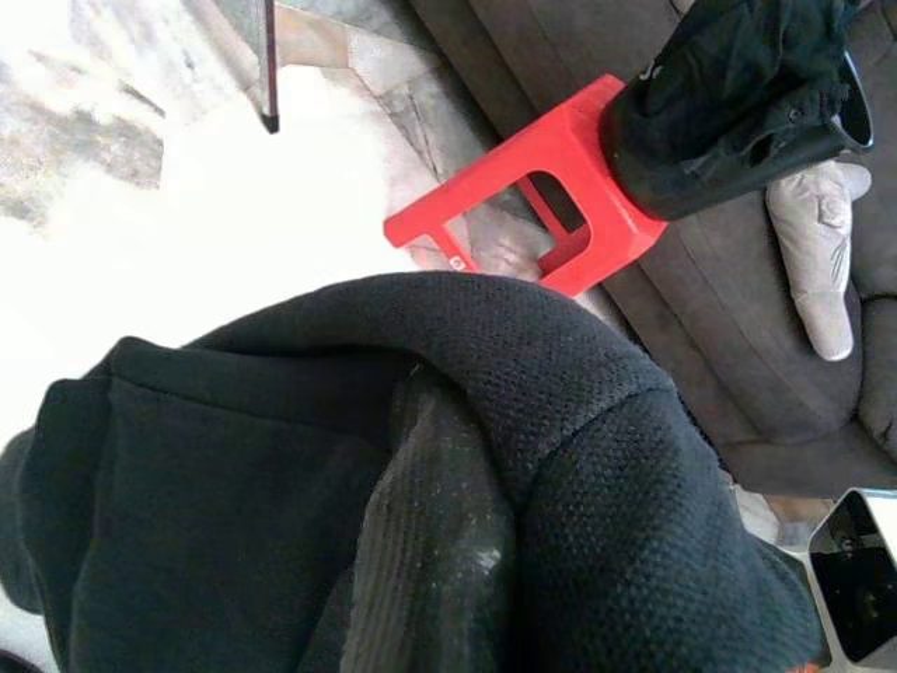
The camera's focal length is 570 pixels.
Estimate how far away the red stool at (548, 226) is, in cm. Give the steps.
True size ≈ 27.0 cm
Edge pixels: (496, 148), (588, 286)
Apparent size = √((588 − 496)² + (286 − 148)²) = 166 px
Depth = focal length × true size / apparent size = 570 × 27.0 / 166 = 92.7 cm
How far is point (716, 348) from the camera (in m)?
1.221
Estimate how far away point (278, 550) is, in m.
0.109
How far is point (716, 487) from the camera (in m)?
0.057
